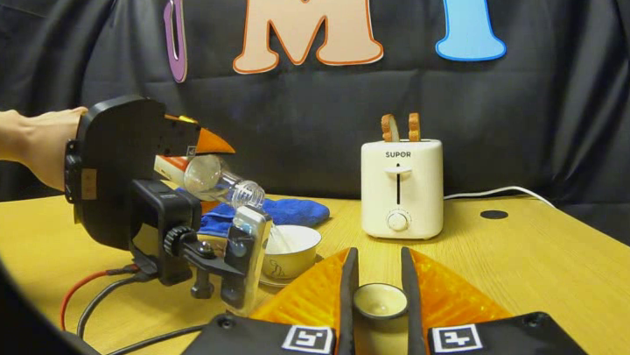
[INFO] the point at column 446, row 102 camera depth: 53.5 cm
[INFO] farther object (the point at column 497, row 207 | the point at column 199, row 25): The point at column 199, row 25
[INFO] the point at column 592, row 188 z distance from camera: 42.8 cm
[INFO] distance from camera to the point at column 598, row 137: 38.3 cm
[INFO] depth reading for the point at column 307, row 231: 33.1 cm
[INFO] the point at column 426, row 194 distance from lens: 38.2 cm
